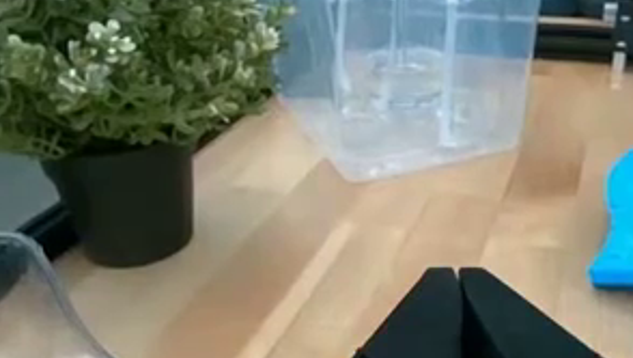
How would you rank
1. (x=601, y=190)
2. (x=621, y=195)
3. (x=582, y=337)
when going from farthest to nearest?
(x=601, y=190)
(x=621, y=195)
(x=582, y=337)

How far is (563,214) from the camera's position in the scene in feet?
1.42

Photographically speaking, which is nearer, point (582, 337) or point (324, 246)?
point (582, 337)

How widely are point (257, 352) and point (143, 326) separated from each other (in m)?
0.07

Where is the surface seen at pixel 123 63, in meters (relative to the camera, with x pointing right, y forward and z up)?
(-0.083, 0.314, 0.050)

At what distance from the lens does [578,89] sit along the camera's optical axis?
24.86 inches

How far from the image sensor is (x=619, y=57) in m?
0.67

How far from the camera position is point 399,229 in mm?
433

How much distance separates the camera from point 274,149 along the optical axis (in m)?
0.55

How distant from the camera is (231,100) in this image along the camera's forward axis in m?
0.36

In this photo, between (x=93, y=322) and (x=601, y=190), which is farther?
(x=601, y=190)

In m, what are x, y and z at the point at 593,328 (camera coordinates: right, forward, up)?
(0.137, 0.333, -0.074)

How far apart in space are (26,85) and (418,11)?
0.23 metres

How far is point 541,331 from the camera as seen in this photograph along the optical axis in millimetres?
79

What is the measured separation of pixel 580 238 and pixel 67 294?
29.7 centimetres

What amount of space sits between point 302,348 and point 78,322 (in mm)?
110

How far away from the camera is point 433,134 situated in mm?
492

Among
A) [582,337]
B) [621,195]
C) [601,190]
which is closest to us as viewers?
[582,337]

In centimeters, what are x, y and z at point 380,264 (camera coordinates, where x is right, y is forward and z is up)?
(3.7, 40.0, -4.9)

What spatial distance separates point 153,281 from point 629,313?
10.16 inches

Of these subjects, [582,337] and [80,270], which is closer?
[582,337]

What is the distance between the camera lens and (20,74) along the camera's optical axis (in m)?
0.31

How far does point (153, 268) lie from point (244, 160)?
0.473 ft
